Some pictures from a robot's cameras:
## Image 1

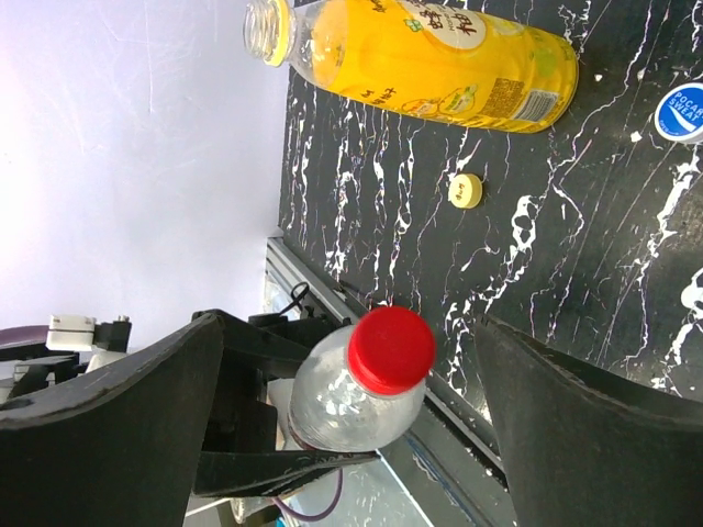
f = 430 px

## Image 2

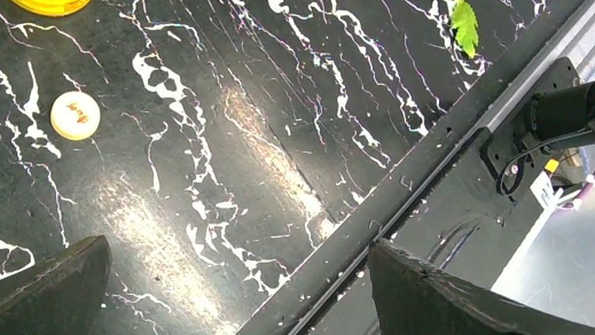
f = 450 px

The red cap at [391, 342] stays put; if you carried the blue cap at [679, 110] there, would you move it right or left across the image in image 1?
left
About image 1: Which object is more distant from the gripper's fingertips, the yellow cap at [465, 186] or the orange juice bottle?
the yellow cap
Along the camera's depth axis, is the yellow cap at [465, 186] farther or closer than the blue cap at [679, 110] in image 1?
farther
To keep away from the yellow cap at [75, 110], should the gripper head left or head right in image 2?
right
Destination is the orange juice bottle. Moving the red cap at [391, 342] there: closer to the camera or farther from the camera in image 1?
farther
